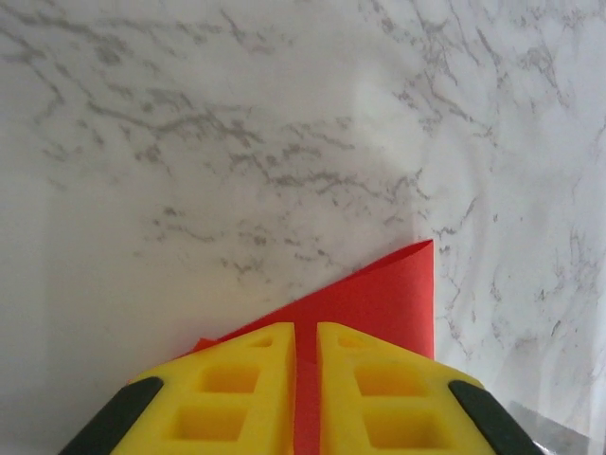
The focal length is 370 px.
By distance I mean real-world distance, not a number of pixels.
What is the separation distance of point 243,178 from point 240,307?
1.14 inches

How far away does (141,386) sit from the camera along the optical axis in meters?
0.06

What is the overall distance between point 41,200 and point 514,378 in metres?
0.23

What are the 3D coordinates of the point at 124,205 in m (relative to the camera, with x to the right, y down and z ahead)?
(-0.032, -0.004, 0.066)

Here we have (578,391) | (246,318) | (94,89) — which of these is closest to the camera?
(94,89)

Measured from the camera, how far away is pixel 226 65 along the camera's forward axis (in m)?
0.07

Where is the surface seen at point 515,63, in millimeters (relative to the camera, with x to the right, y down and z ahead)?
(87, -66, 149)

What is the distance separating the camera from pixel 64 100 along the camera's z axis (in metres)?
0.06

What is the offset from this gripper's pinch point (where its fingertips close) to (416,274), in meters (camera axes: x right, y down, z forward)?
(0.037, -0.014, 0.027)

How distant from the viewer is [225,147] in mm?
76

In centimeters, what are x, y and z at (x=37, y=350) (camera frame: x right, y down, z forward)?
(-4.4, 2.0, 6.1)

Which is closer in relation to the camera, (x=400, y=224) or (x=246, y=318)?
(x=246, y=318)

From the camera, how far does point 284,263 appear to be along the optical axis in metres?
0.09

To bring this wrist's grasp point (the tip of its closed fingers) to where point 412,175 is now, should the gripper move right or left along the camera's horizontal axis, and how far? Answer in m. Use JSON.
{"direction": "right", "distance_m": 0.034}

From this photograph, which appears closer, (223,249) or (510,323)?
(223,249)

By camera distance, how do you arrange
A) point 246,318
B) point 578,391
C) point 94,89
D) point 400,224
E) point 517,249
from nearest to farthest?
1. point 94,89
2. point 246,318
3. point 400,224
4. point 517,249
5. point 578,391

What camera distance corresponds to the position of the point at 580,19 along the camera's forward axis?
0.18 metres

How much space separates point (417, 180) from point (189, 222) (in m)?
0.08

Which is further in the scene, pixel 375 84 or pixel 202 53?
pixel 375 84

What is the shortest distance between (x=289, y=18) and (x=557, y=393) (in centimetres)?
30.1

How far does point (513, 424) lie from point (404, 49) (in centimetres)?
9.5

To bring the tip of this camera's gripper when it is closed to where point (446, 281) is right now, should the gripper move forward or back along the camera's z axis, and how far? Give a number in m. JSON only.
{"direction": "forward", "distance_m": 0.044}

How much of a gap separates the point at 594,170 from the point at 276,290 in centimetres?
24.8

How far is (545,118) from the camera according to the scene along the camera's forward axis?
0.18m

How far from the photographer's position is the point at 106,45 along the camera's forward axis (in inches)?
2.38

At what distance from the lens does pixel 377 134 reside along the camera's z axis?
4.09 inches

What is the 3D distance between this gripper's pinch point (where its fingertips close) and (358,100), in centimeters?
6.4
